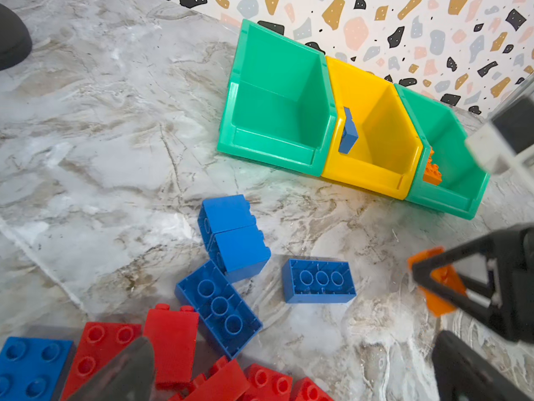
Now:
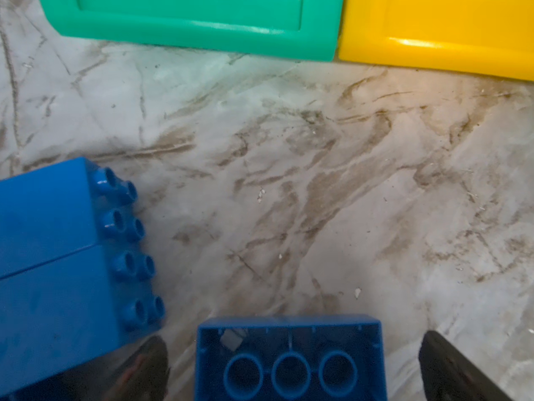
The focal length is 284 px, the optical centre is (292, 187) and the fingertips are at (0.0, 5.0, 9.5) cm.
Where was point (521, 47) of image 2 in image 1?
[376, 181]
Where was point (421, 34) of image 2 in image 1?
[347, 172]
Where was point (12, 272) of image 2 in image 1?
[227, 230]
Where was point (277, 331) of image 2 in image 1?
[315, 263]
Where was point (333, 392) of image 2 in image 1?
[337, 285]
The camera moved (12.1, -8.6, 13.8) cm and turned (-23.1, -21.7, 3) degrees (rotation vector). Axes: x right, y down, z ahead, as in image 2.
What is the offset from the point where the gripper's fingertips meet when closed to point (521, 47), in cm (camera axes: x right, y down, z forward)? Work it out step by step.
Match in image 1: (376, 181)
Lens distortion: small, but non-square pixels can throw off triangulation
Depth ≈ 11.3 cm
Right of the camera ≈ 9.1 cm
Down from the camera ≈ -5.3 cm
Offset = (right, down, depth) − fingertips = (9.1, -5.3, 11.3) − (0.0, 5.0, 9.5) = (9.1, -10.3, 1.8) cm
Is that point where the fingertips would close? no
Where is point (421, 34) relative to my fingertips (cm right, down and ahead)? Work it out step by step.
Match in image 1: (347, 172)
Lens distortion: small
Without the rotation = (347, 172) rotated by (23.1, 21.7, -3) degrees = (487, 24)
Parallax in x = 487 − 421 = 66 px
Pixels from centre = 487 − 292 = 195 px
Depth = (focal length × move right − pixels from centre × move ahead) ÷ parallax = (284 × 12.1 − 195 × 13.8) ÷ 66 = (3436.4 − 2691) ÷ 66 = 745.4 ÷ 66 = 11.3 cm
Right of the camera ≈ 5.2 cm
Down from the camera ≈ -5.7 cm
Offset = (right, down, depth) − fingertips = (5.2, -5.7, 11.3) − (0.0, 5.0, 9.5) = (5.2, -10.7, 1.8) cm
Is that point where the fingertips would close? no
